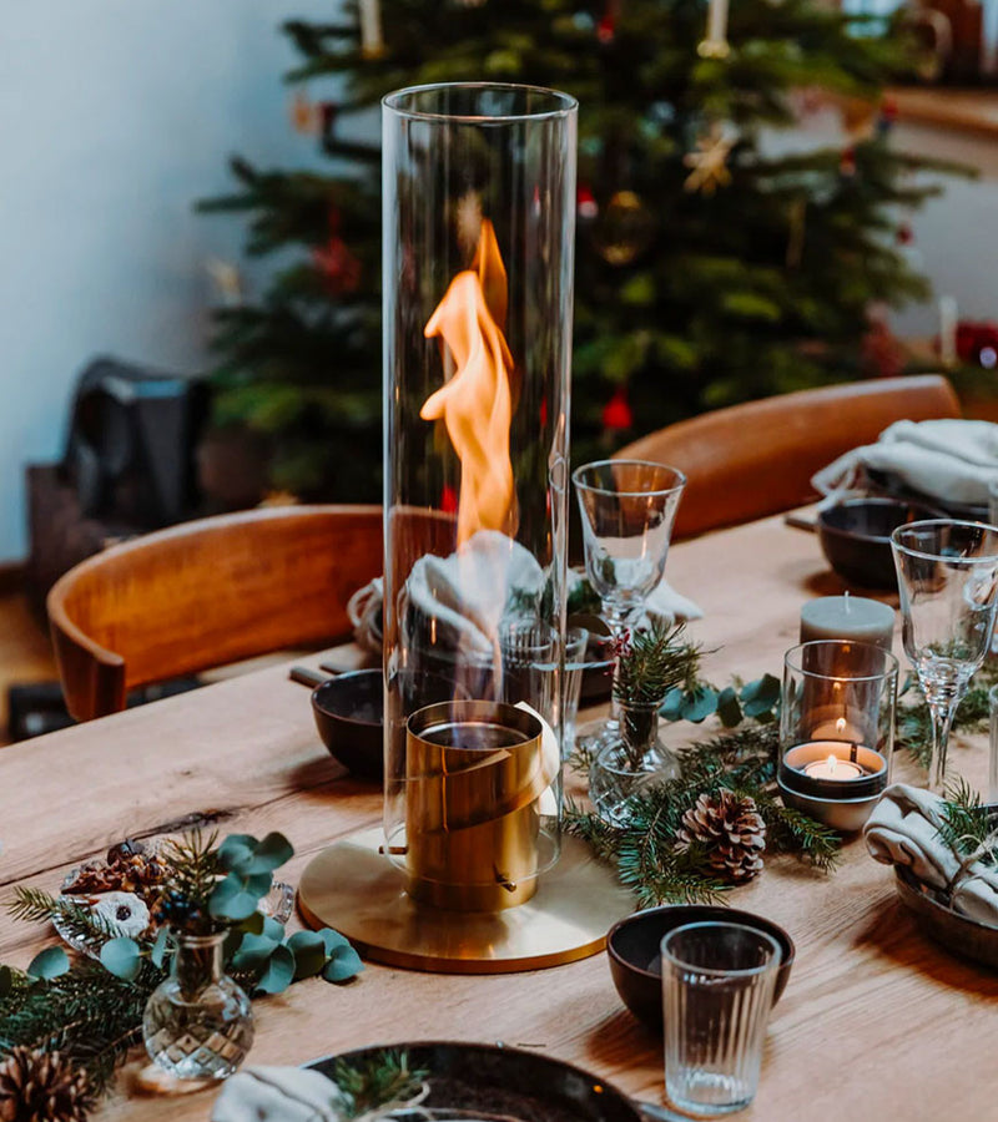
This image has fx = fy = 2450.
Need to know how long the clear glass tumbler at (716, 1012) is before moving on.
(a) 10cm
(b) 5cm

a

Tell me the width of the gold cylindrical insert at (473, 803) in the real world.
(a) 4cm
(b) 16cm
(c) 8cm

c

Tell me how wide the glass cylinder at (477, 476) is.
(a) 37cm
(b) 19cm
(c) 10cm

c

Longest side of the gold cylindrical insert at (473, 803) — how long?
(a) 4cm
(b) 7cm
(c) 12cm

c

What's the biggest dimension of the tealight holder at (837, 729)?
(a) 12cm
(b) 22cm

a

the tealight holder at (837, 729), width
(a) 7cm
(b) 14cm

a

